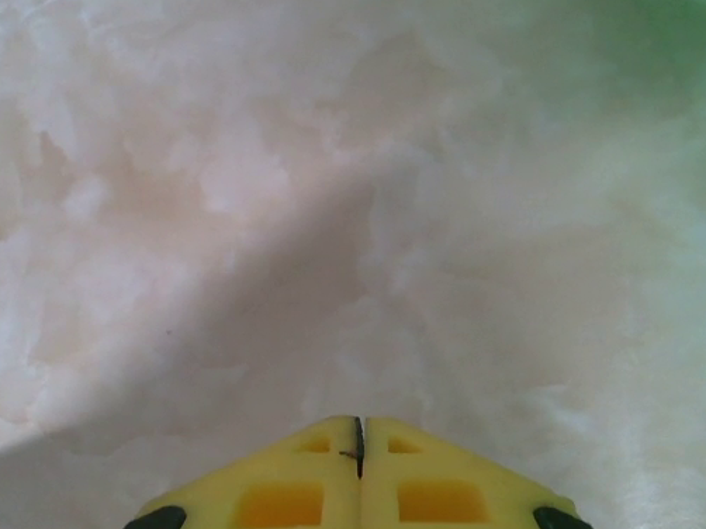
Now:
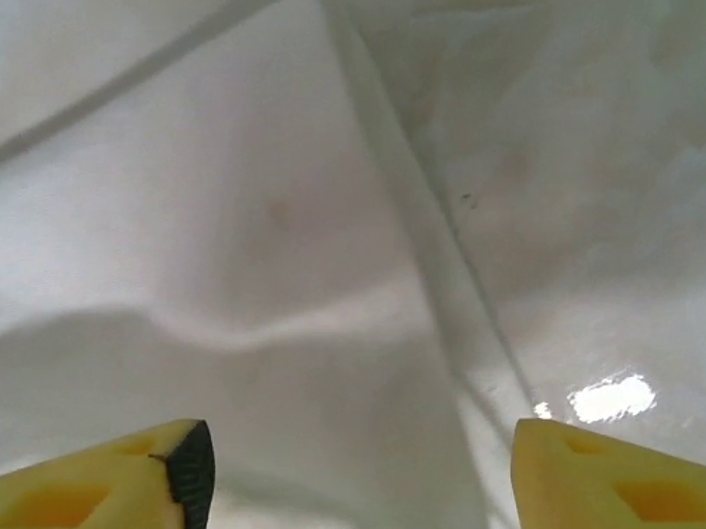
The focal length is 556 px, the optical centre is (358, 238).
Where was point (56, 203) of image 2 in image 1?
out of view
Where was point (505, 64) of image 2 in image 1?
out of view
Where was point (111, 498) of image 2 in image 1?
on the gripper
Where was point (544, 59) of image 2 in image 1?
out of view
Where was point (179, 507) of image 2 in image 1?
on the gripper
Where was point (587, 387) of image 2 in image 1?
out of view
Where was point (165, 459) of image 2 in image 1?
on the gripper
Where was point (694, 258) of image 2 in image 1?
out of view
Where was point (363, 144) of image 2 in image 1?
out of view
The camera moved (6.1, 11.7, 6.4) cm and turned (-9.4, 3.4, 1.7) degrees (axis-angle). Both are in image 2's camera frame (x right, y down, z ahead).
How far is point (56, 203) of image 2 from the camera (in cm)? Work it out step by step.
In image 1: out of view, so can't triangulate
Depth by eye ~ 12.6 cm
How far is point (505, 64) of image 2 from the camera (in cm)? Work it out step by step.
In image 1: out of view, so can't triangulate
Depth by eye ~ 11.0 cm
